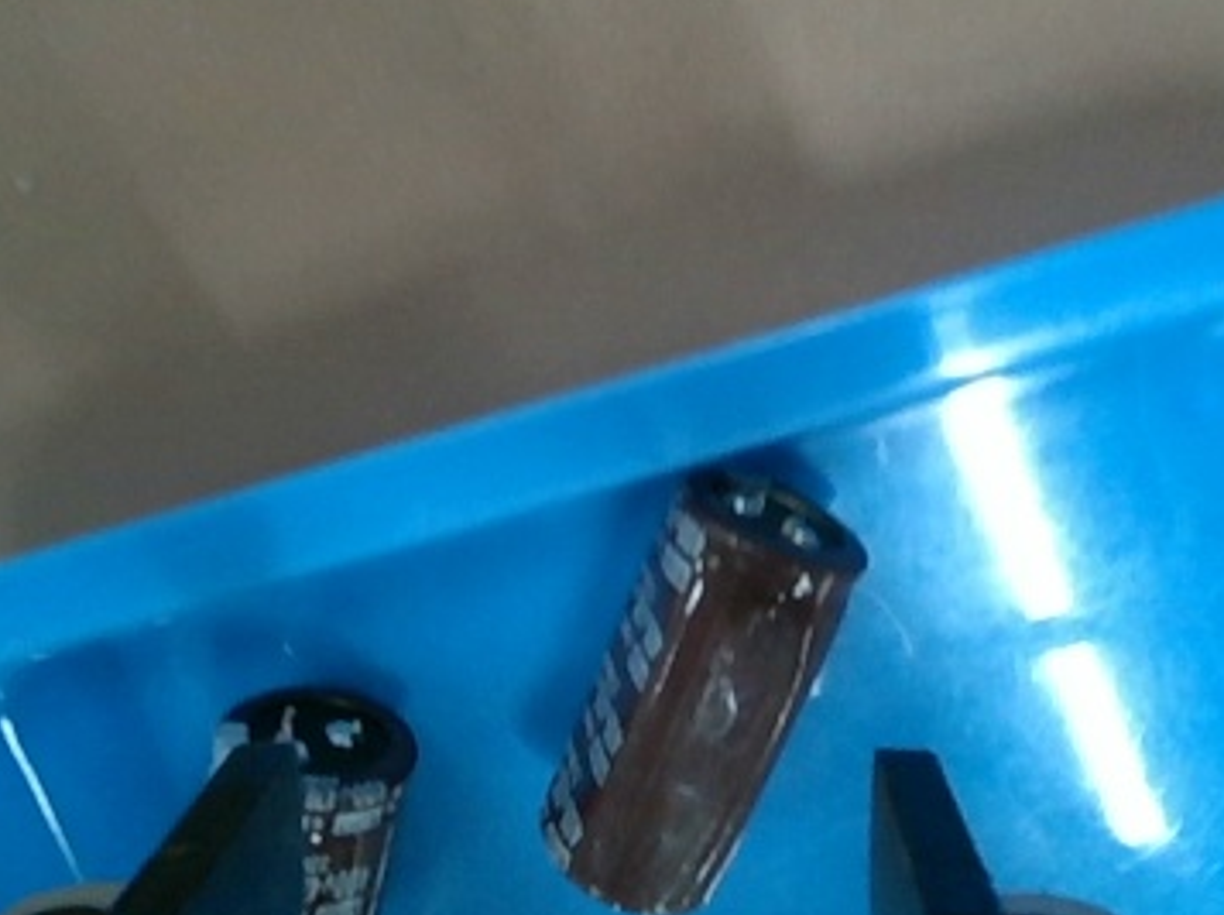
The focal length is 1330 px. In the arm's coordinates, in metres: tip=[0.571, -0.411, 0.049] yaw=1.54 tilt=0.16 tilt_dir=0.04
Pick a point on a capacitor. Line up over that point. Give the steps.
Capacitor: at (711, 663)
Going straight down, the gripper lands at: (592, 722)
Gap right in the picture ≈ 0.018 m
Gap up in the picture ≈ 0.014 m
Picture right, in the arm's axes = (cos(yaw), sin(yaw)) = (cos(1.54), sin(1.54)) = (0.031, 1.000)
Picture up, in the arm's axes = (-sin(yaw), cos(yaw)) = (-1.000, 0.031)
Move = gap right * picture right + gap up * picture up = 0.018 * (0.031, 1.000) + 0.014 * (-1.000, 0.031) = (-0.013, 0.018) m
Goal = tip + move = (0.571, -0.411) + (-0.013, 0.018) = (0.558, -0.393) m
Length of the move = sqrt((-0.013)^2 + 0.018^2) = 0.022 m
Lined up to begin with (within 0.02 m)? 0.022 >= 0.02, so no
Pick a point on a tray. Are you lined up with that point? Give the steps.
Tray: at (1208, 488)
Going straight down, the gripper lands at: (592, 722)
Gap right in the picture ≈ 0.097 m
Gap up in the picture ≈ 0.027 m
Picture right, in the arm's axes = (cos(yaw), sin(yaw)) = (cos(1.54), sin(1.54)) = (0.031, 1.000)
Picture up, in the arm's axes = (-sin(yaw), cos(yaw)) = (-1.000, 0.031)
Move = gap right * picture right + gap up * picture up = 0.097 * (0.031, 1.000) + 0.027 * (-1.000, 0.031) = (-0.024, 0.098) m
Goal = tip + move = (0.571, -0.411) + (-0.024, 0.098) = (0.547, -0.313) m
Length of the move = sqrt((-0.024)^2 + 0.098^2) = 0.101 m
Lined up (within 0.02 m)? 0.101 >= 0.02, so no
